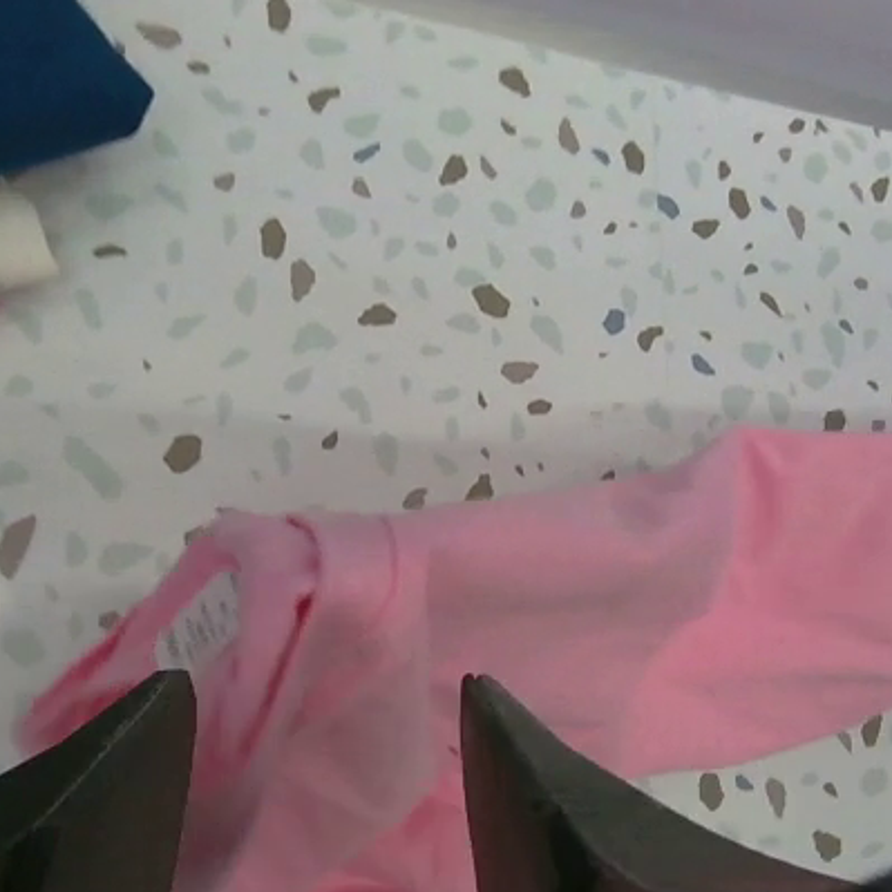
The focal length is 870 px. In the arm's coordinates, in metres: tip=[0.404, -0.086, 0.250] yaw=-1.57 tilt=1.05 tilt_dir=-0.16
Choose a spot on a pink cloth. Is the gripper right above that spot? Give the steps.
Pink cloth: at (723, 609)
Going straight down, the gripper lands at: (196, 698)
Error right in the image: about 0.245 m
Error up in the image: about 0.043 m
Image right, in the arm's axes = (cos(yaw), sin(yaw)) = (cos(-1.57), sin(-1.57)) = (0.001, -1.000)
Image up, in the arm's axes = (-sin(yaw), cos(yaw)) = (1.000, 0.001)
Move = error right * image right + error up * image up = 0.245 * (0.001, -1.000) + 0.043 * (1.000, 0.001) = (0.043, -0.245) m
Goal = tip + move = (0.404, -0.086) + (0.043, -0.245) = (0.447, -0.331) m
Distance to move = sqrt(0.043^2 + (-0.245)^2) = 0.249 m
Lined up (within 0.02 m)? 0.249 >= 0.02, so no
